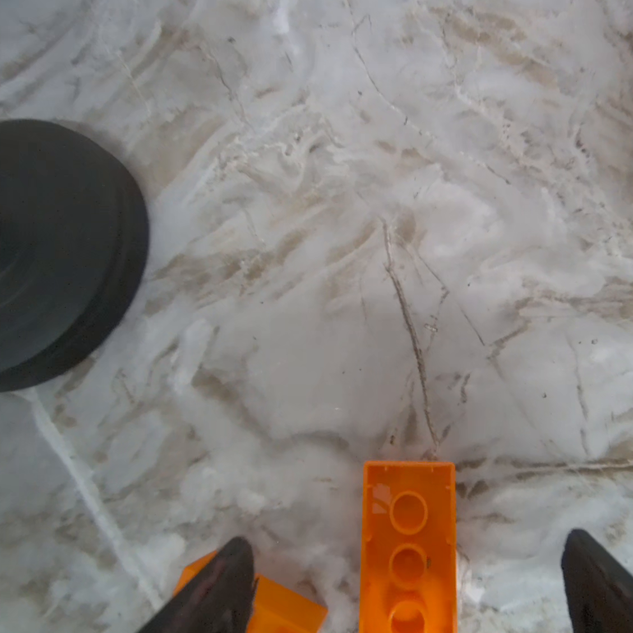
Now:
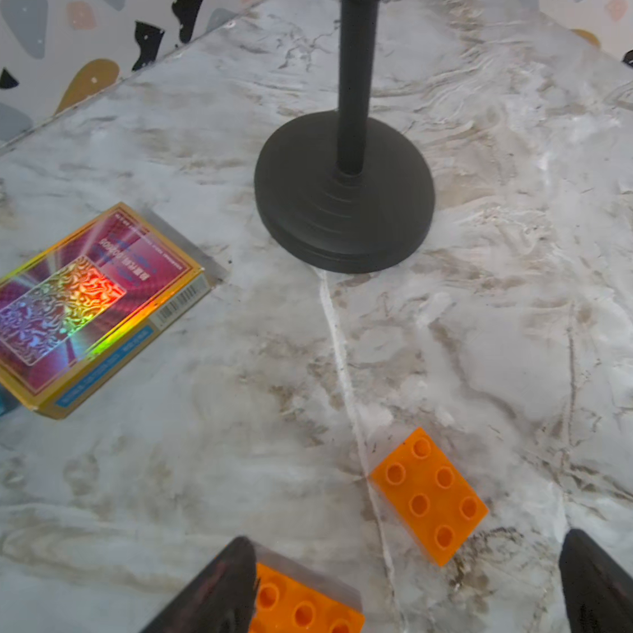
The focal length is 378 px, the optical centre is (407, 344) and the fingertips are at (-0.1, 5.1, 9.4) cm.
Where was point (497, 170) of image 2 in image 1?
[217, 79]
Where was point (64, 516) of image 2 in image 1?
out of view
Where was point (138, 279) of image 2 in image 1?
out of view
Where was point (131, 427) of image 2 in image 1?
out of view
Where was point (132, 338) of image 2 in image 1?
out of view
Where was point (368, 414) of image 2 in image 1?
[152, 555]
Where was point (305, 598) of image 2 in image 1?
out of view
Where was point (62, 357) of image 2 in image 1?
out of view
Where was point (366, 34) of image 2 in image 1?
out of view
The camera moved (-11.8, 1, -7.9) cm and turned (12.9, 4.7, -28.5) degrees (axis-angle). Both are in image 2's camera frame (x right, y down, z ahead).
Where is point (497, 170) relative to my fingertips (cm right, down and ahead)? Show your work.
Same point in image 1: (217, 79)
Lens distortion: small
Corrected for the turn = (217, 79) rotated by (-12.9, -4.7, 28.5) degrees = (324, 126)
Shift in x = 324 − 497 = -173 px
Pixels from centre = 324 − 407 = -83 px
Depth = (focal length × move right − pixels from centre × move ahead) ÷ shift = (378 × (-11.8) − (-83) × (-7.9)) ÷ (-173) = (-4460.4 − 655.7) ÷ (-173) = -5116.1 ÷ (-173) = 29.6 cm
Right of the camera ≈ 7.1 cm
Down from the camera ≈ -12.8 cm
From the fingertips = (right, down, depth) − fingertips = (7.1, -12.8, 29.6) − (-0.1, 5.1, 9.4) = (7.2, -17.9, 20.2) cm
If I closed now, would that point be between the fingertips? no
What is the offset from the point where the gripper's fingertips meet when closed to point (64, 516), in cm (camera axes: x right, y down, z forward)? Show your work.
Same point in image 1: out of view, so can't triangulate
Depth by eye ≈ 15.9 cm
Right of the camera ≈ -14.5 cm
Down from the camera ≈ 6.7 cm
From the fingertips = (right, down, depth) − fingertips = (-14.5, 6.7, 15.9) − (-0.1, 5.1, 9.4) = (-14.4, 1.6, 6.5) cm
If I closed now, would that point be between the fingertips? no
